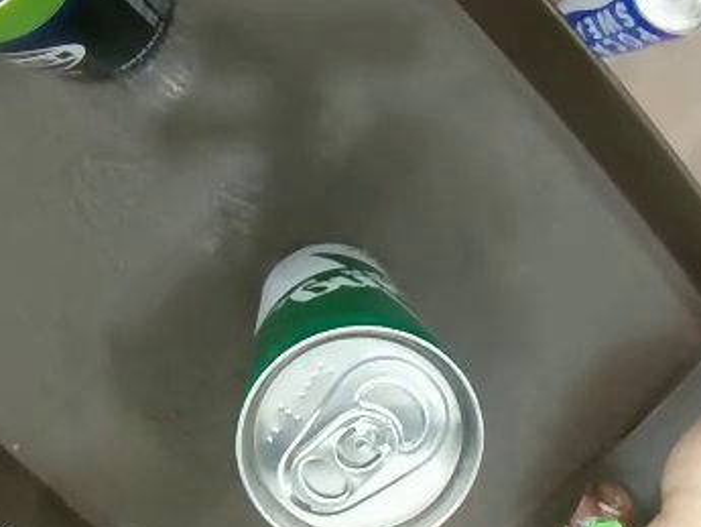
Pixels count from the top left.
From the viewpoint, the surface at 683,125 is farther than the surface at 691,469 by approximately 0.247 m.
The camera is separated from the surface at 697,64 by 0.483 m.
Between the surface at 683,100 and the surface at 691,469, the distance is 0.333 m.
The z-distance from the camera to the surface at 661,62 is 0.481 m.
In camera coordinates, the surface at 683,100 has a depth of 0.486 m.
